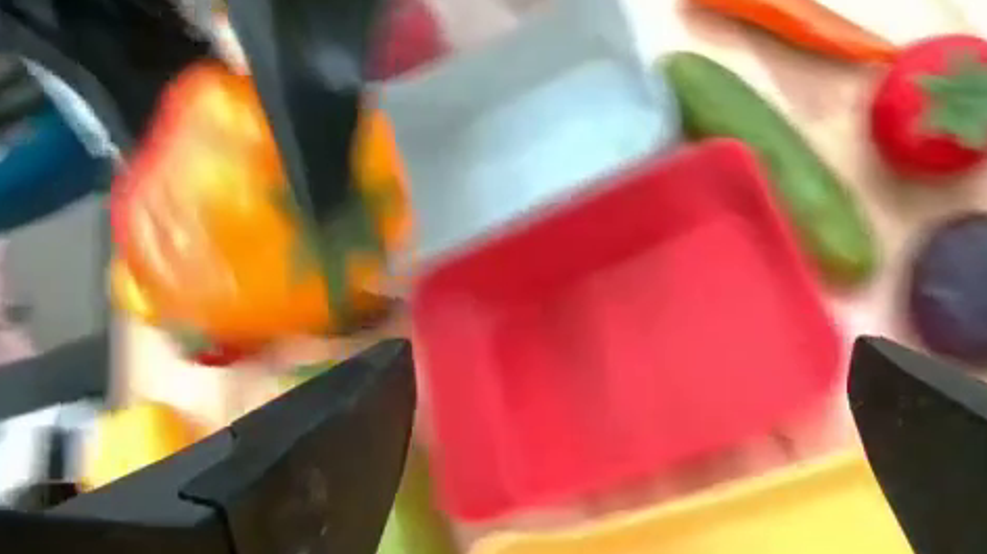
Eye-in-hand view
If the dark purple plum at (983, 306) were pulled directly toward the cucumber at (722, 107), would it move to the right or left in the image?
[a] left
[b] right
[a] left
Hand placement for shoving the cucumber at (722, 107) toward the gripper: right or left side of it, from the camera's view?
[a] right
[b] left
[a] right
